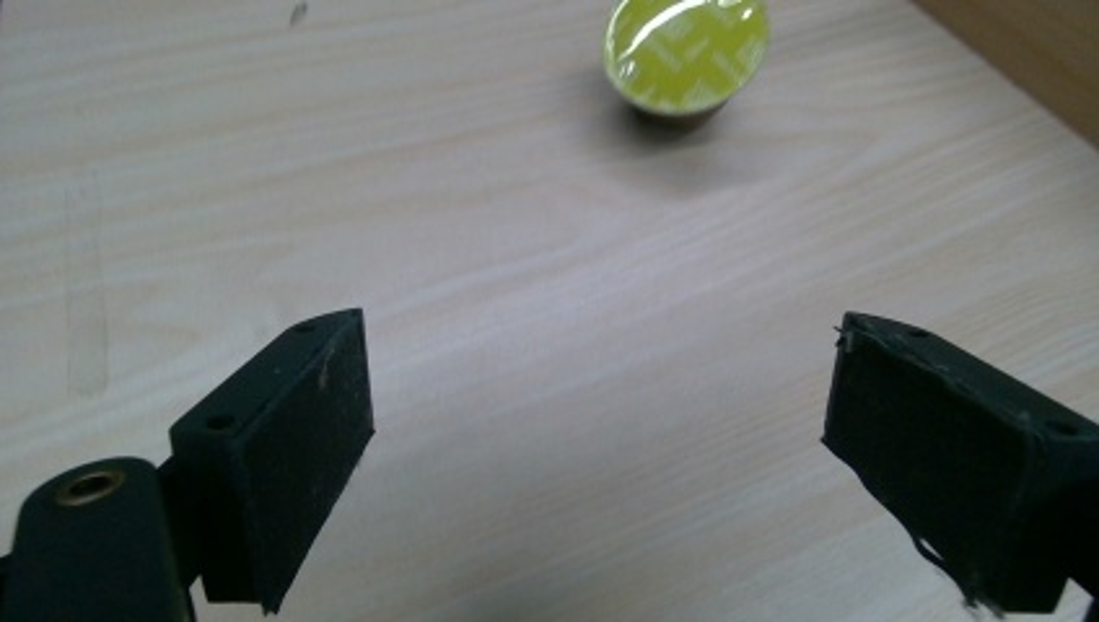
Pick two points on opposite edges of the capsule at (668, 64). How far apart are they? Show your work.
True size ≈ 4.8 cm
Edges: (605, 64), (758, 64)
Size in the image = 758 - 605 = 153 px
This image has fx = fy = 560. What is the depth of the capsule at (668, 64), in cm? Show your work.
Depth = focal length * true size / size in the image = 560 * 4.8 / 153 = 17.6 cm
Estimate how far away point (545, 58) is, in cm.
22.8
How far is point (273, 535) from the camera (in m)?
0.068
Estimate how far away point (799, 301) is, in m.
0.173
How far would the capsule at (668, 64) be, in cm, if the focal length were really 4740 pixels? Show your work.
Depth = focal length * true size / size in the image = 4740 * 4.8 / 153 = 148.7 cm
